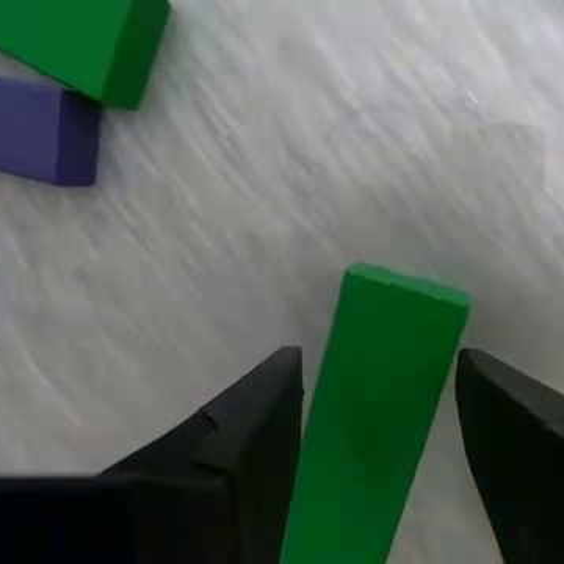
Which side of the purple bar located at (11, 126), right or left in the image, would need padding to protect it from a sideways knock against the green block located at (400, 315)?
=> right
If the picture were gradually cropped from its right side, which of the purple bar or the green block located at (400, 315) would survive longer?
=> the purple bar
